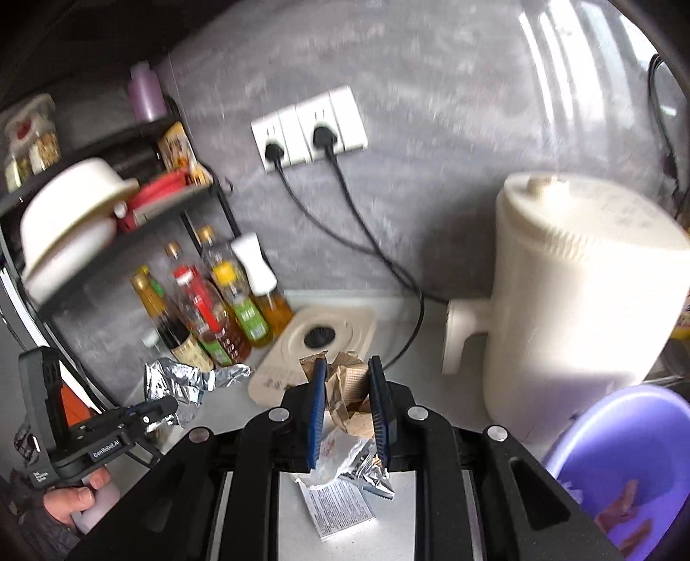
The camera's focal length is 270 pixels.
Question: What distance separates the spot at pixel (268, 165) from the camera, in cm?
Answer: 38.3 cm

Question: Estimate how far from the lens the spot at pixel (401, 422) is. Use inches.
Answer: 3.0 in

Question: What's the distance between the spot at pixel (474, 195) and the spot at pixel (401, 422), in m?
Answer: 0.333 m

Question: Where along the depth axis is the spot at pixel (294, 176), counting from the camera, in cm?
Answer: 38.9 cm

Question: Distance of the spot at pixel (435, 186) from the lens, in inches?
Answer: 12.8 in

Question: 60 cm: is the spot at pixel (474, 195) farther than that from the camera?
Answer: no

